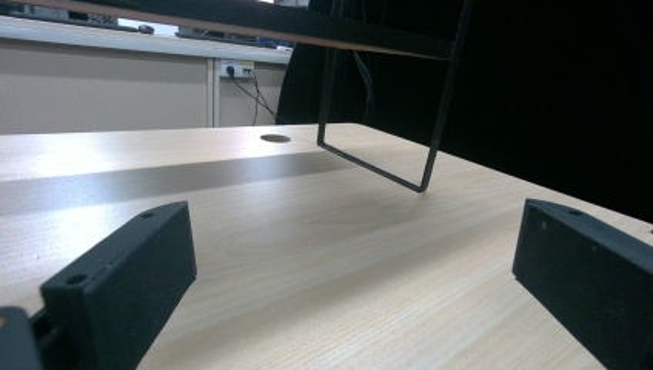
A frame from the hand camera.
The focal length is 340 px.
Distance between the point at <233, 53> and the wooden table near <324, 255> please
Around 163.9 centimetres.
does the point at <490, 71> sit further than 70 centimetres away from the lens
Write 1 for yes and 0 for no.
1
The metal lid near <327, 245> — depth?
Metal lid not visible.
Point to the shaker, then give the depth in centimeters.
No shaker in this image.
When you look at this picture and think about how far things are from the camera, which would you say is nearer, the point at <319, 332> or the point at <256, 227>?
The point at <319, 332>.
